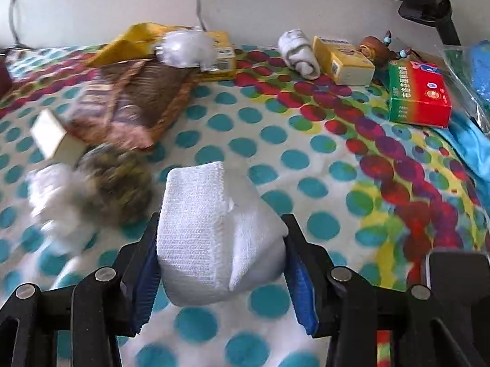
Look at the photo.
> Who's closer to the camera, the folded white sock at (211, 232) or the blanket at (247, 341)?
the folded white sock
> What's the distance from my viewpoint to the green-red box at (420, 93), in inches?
approximately 9.7 inches
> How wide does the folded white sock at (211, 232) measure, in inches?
approximately 1.7 inches
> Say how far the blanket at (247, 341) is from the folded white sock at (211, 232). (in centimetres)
approximately 9.4 centimetres
